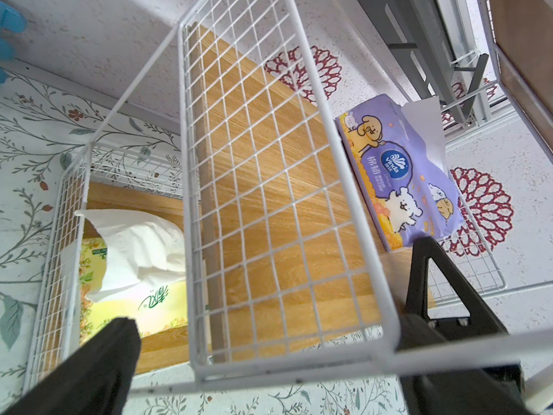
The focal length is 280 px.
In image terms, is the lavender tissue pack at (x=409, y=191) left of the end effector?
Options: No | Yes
No
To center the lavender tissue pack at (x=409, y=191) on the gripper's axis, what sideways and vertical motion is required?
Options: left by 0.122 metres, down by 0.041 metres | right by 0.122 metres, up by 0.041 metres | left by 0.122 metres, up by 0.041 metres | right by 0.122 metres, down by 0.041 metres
right by 0.122 metres, down by 0.041 metres
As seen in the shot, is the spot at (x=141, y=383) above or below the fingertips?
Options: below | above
below
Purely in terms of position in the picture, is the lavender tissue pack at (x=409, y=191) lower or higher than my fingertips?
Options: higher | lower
higher
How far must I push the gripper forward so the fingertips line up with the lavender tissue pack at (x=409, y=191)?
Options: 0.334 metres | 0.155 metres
0.155 metres
